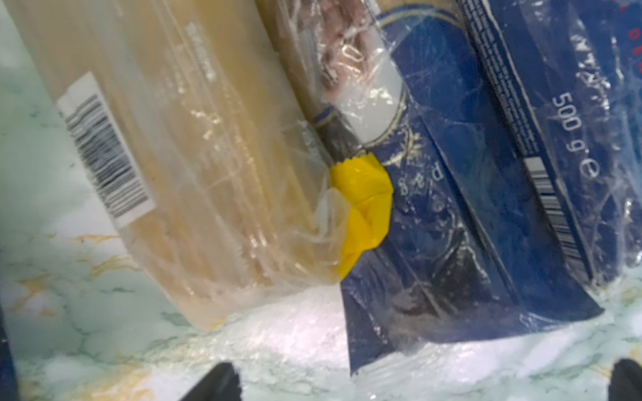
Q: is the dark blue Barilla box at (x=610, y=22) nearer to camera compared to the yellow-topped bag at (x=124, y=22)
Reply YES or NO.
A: YES
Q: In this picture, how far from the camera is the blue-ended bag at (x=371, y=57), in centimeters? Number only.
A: 11.7
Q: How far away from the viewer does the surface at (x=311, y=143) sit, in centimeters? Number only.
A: 12.8
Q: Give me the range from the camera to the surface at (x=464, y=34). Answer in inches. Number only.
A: 4.7
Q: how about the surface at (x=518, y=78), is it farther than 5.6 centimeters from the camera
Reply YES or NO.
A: YES
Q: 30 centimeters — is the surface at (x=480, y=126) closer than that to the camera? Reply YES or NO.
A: YES
